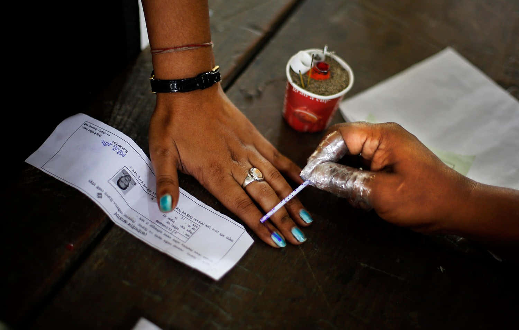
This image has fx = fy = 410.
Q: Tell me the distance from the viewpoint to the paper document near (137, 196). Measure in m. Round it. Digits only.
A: 0.34
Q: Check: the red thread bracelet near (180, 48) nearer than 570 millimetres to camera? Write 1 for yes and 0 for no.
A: 1
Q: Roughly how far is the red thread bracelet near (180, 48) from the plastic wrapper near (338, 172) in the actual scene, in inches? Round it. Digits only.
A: 7
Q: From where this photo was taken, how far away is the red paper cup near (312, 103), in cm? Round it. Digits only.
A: 38
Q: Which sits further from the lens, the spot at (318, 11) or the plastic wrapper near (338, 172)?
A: spot at (318, 11)
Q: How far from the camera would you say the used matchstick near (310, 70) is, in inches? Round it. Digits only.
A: 15
